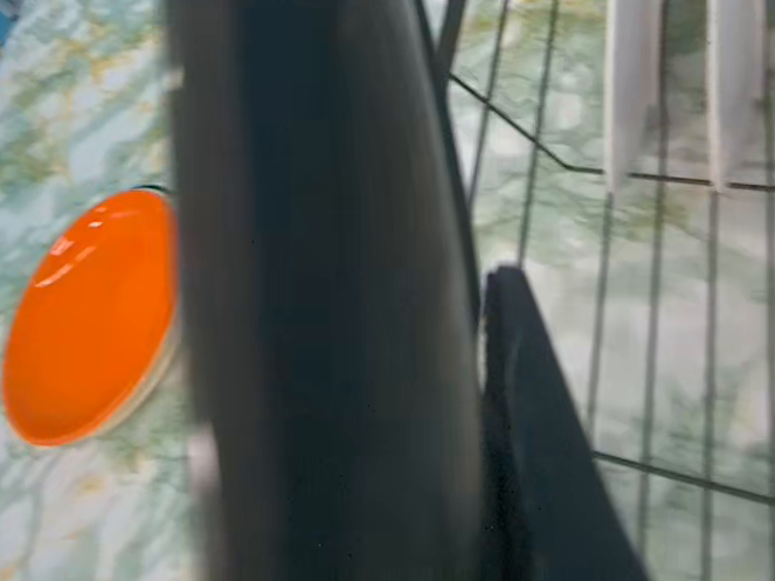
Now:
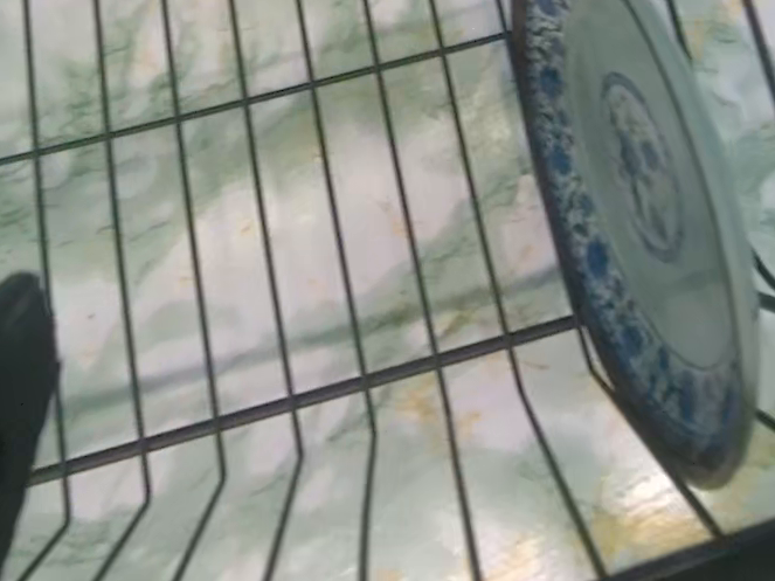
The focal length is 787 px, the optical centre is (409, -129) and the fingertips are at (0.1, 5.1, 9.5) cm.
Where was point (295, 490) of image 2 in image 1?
out of view
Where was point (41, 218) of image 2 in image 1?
[641, 533]
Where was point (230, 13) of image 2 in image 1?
out of view
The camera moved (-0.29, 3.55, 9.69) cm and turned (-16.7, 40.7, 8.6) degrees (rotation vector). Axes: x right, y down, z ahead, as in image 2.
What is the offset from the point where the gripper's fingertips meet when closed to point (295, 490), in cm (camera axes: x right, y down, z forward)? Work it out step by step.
Match in image 1: out of view, so can't triangulate
Depth by eye ≈ 28.5 cm
Right of the camera ≈ -4.2 cm
Down from the camera ≈ 21.0 cm
Offset = (right, down, depth) - fingertips = (-4.2, 21.0, 28.5) - (0.1, 5.1, 9.5) = (-4.3, 15.9, 19.0) cm
Between the fingers? no
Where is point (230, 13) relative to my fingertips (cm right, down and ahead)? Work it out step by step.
Match in image 1: out of view, so can't triangulate
Depth by eye ≈ 33.3 cm
Right of the camera ≈ -7.6 cm
Down from the camera ≈ 5.6 cm
Offset = (right, down, depth) - fingertips = (-7.6, 5.6, 33.3) - (0.1, 5.1, 9.5) = (-7.7, 0.5, 23.8) cm
Between the fingers? no
